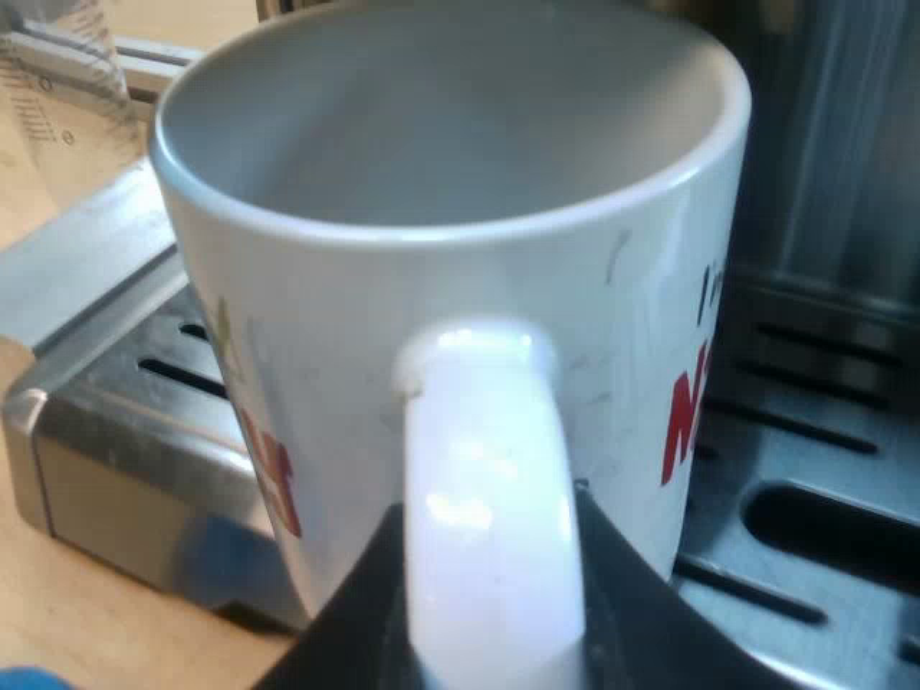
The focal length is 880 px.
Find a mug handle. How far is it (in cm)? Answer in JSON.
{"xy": [493, 557], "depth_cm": 7.9}
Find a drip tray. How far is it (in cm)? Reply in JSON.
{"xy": [799, 557], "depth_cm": 17.8}
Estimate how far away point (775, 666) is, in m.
0.160
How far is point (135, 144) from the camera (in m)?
0.350
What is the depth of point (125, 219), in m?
0.298
